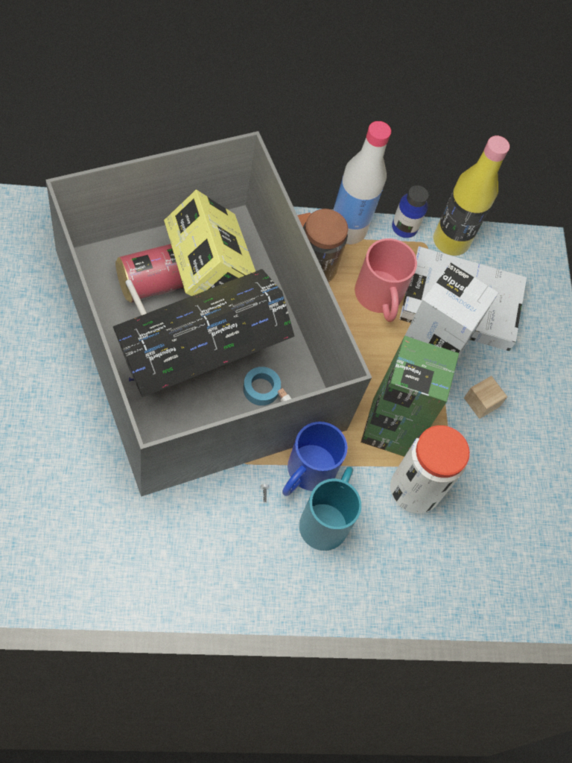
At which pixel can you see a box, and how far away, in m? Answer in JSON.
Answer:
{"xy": [207, 244], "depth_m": 1.296}

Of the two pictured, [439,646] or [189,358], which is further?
[189,358]

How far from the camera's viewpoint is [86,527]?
129.4 centimetres

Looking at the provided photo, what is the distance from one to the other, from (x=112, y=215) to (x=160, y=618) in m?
0.570

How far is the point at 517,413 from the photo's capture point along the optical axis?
144.7 cm

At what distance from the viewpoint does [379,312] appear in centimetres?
148.9

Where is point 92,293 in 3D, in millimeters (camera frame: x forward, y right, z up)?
(1439, -278, 127)

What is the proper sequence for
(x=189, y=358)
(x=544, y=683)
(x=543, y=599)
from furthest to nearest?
1. (x=543, y=599)
2. (x=189, y=358)
3. (x=544, y=683)

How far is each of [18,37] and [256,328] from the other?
155.1 cm

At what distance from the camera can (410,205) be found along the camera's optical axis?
1495 mm

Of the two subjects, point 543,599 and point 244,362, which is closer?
point 543,599

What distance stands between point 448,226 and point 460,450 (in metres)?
0.410

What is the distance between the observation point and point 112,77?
2.425m

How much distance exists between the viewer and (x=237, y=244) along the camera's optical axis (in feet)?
4.415

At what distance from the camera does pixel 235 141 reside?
1.386 meters

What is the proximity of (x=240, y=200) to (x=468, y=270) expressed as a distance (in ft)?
1.185

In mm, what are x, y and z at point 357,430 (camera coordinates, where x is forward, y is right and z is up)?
(1403, 100, -68)

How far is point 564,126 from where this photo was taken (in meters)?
2.545
